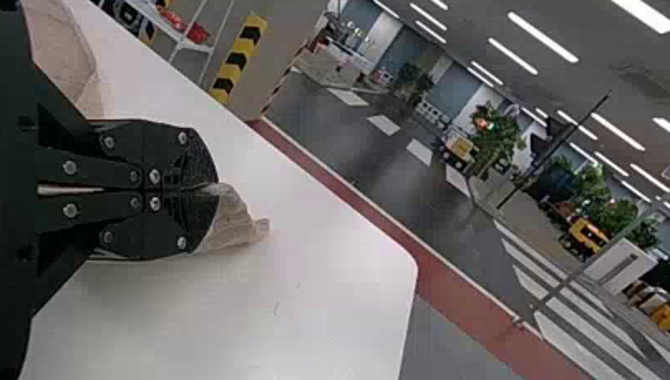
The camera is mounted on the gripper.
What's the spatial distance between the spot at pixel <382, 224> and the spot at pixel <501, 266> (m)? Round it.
about 2.01 m
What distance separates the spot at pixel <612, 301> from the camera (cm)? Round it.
about 596 cm
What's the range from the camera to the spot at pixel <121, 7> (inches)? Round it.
about 97 in
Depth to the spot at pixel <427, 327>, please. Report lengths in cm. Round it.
about 207 cm
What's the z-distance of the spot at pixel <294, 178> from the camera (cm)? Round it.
about 59 cm
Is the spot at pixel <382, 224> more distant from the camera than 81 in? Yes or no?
yes
